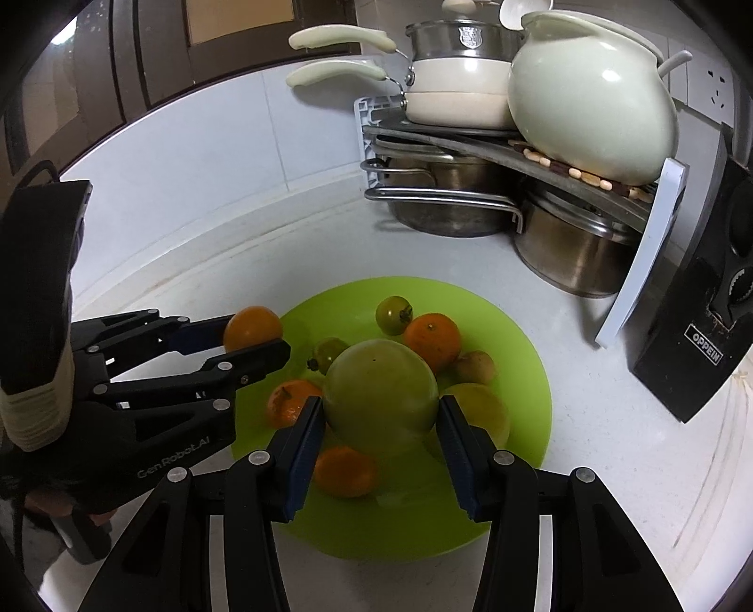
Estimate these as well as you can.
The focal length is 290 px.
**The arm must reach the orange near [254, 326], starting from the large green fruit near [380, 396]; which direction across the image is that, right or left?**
left

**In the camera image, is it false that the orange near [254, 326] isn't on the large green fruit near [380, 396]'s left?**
yes

